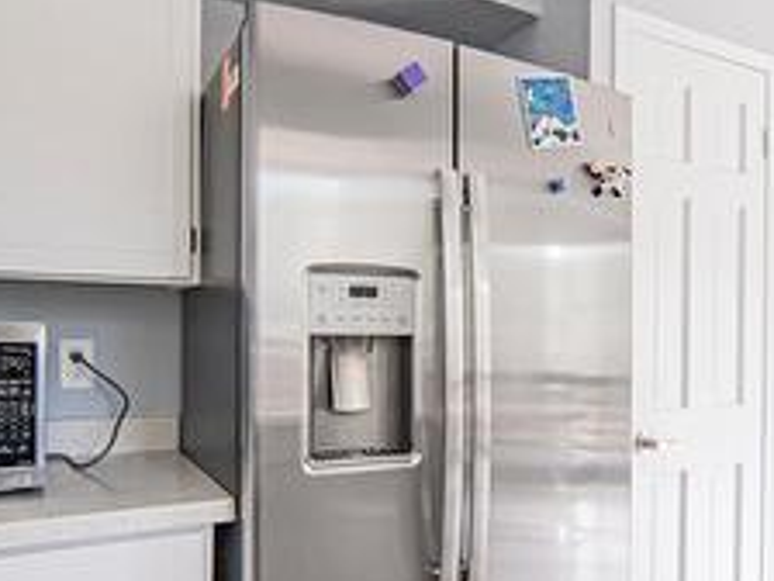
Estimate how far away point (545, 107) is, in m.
1.640
